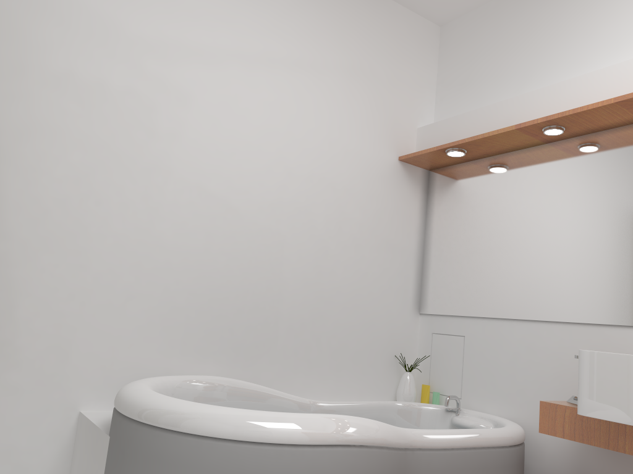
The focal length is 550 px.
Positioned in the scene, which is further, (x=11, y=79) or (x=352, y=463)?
(x=11, y=79)

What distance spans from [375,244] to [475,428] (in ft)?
3.57

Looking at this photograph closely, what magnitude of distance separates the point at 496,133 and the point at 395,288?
1032 millimetres

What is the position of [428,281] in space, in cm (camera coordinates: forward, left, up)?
(325, -67, -26)

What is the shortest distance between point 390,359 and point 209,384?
1179mm

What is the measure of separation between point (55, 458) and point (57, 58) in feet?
5.16

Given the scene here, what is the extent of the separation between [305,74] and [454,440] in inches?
75.8

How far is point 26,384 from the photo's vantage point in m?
2.06

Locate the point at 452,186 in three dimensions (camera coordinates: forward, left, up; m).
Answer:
(3.22, -0.80, 0.30)

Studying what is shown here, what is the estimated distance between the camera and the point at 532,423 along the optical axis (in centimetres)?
257

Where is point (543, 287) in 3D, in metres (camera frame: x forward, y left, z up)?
(2.63, -1.09, -0.24)

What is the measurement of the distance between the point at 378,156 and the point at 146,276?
1.50 metres

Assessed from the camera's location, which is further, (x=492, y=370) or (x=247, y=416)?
(x=492, y=370)

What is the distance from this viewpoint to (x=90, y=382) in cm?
219

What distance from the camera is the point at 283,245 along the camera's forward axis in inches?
109

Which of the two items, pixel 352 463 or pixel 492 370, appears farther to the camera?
pixel 492 370

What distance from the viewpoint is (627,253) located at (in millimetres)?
2340

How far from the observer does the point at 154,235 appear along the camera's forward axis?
2386mm

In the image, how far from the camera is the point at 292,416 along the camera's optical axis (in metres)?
1.60

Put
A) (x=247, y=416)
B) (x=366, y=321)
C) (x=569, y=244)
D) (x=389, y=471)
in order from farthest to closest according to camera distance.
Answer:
(x=366, y=321) > (x=569, y=244) > (x=389, y=471) > (x=247, y=416)

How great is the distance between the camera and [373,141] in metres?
3.15

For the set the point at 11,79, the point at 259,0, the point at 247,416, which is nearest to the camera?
the point at 247,416

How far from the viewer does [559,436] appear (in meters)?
2.09
